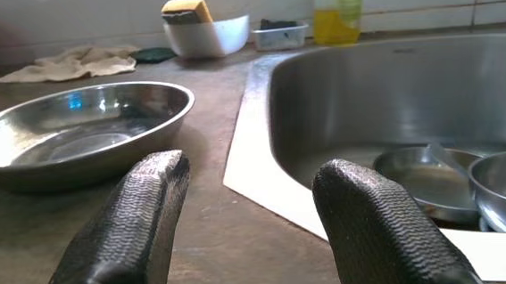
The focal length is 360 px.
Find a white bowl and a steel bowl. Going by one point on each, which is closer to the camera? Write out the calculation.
White bowl: pixel (218, 38), depth ≈ 53.1 cm
Steel bowl: pixel (70, 139), depth ≈ 30.7 cm
Depths: 30.7 < 53.1
Closer: steel bowl
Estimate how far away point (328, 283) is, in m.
0.139
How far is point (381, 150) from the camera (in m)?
0.584
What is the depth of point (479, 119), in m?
0.553
